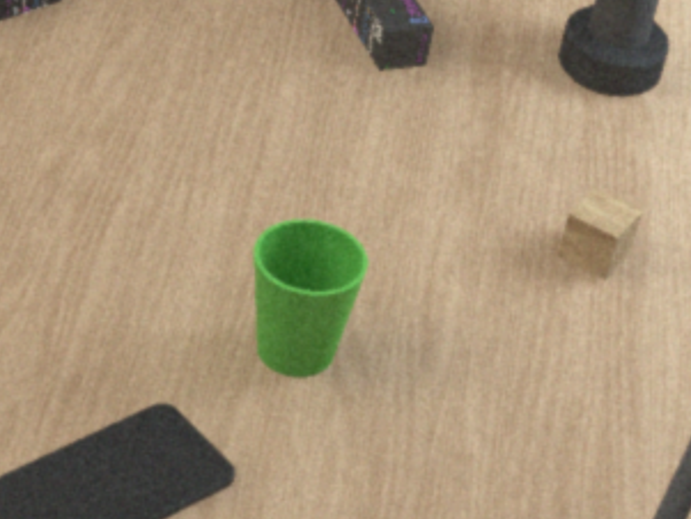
Next: the surface at (106, 451) or the surface at (643, 33), which is closer to the camera? Between the surface at (106, 451) and the surface at (643, 33), the lens is nearest to the surface at (106, 451).
What is the true 3D distance from the cup @ (301, 318) to the cube @ (600, 233)? In the real scene, the cup @ (301, 318) and the cube @ (600, 233) are separated by 0.25m, point to point.
I want to know how far the cube @ (600, 233) is from the camera. In this image, the depth of the cube @ (600, 233) is roughly 1.42m.
2m: is the phone @ (90, 494) farther than that from the camera? (yes/no) no
From where the camera stands, is the surface at (421, 19) or the cup @ (301, 318) closer? Of the surface at (421, 19) and the cup @ (301, 318), the one in front from the camera's view is the cup @ (301, 318).
What's the camera's distance to the surface at (168, 492)? From the lens, the surface at (168, 492) is about 1.23m away.
Give me the depth of the surface at (143, 115). The picture puts the surface at (143, 115) at a depth of 1.51m.
